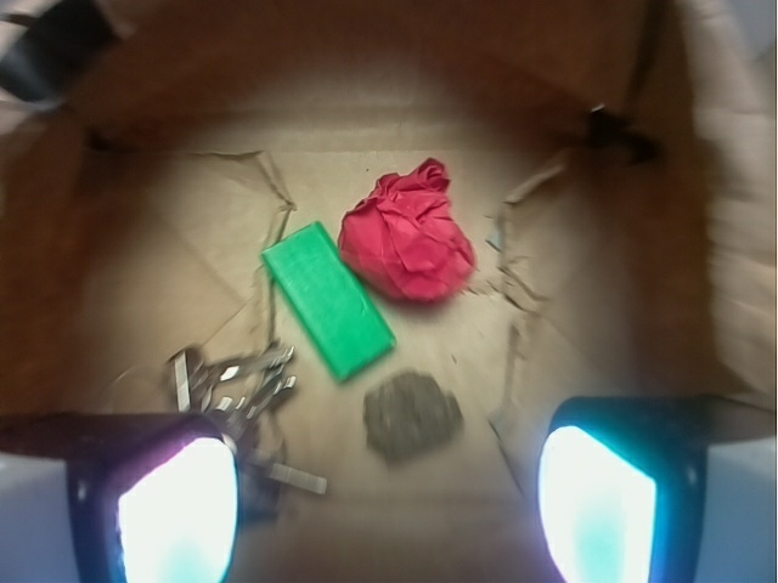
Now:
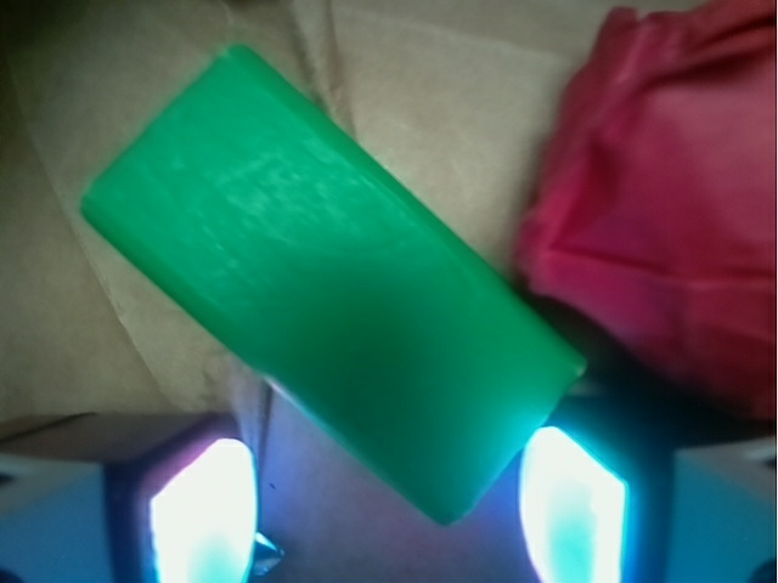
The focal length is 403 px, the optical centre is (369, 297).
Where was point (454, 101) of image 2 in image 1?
[310, 173]
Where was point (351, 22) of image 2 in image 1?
[269, 155]
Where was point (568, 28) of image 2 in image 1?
[344, 137]
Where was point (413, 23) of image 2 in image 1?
[290, 150]
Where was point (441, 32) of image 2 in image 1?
[300, 151]
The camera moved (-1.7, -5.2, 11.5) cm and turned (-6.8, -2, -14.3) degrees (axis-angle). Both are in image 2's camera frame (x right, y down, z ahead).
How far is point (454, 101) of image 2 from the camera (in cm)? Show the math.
Same point in image 1: (310, 173)
Lens distortion: small
Without the rotation = (310, 173) rotated by (6.8, 2, 14.3) degrees = (362, 110)
Parallax in x = 362 - 454 = -92 px
Pixels from centre = 362 - 369 = -7 px
Depth = (focal length · move right - pixels from centre · move ahead) / parallax = (403 · (-1.7) - (-7) · 11.5) / (-92) = (-685.1 - (-80.5)) / (-92) = -604.6 / (-92) = 6.6 cm
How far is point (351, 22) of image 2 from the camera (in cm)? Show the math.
Same point in image 1: (269, 155)
Lens distortion: too large to triangulate
Depth by eye ≈ 6.4 cm
